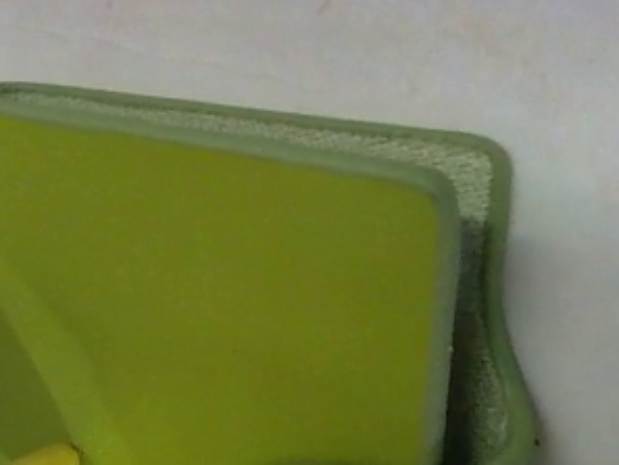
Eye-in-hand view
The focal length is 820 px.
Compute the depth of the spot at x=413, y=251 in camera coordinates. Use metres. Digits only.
0.077
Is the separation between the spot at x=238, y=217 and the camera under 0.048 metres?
no
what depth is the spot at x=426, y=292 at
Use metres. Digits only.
0.077
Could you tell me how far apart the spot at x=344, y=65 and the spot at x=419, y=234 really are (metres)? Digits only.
0.025
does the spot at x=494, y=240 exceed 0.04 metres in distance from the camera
yes
